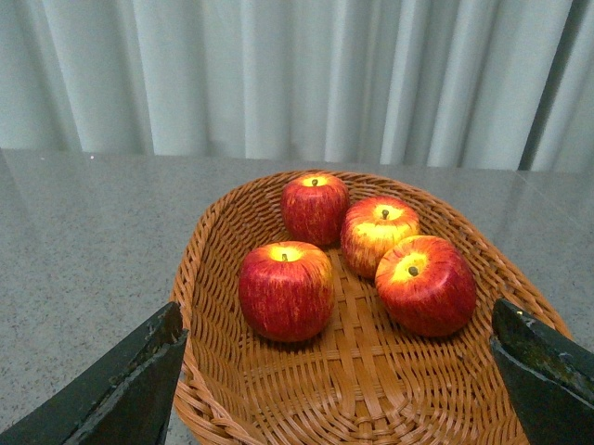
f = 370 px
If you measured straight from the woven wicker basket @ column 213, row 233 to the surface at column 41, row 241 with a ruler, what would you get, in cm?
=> around 23.1 cm
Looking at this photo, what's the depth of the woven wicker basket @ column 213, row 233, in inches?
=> around 12.6 in
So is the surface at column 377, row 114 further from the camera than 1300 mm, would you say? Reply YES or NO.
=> NO
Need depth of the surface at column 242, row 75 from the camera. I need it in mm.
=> around 588 mm
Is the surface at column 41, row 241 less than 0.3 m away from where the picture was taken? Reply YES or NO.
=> NO
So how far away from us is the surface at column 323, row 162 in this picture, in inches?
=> around 26.0 in
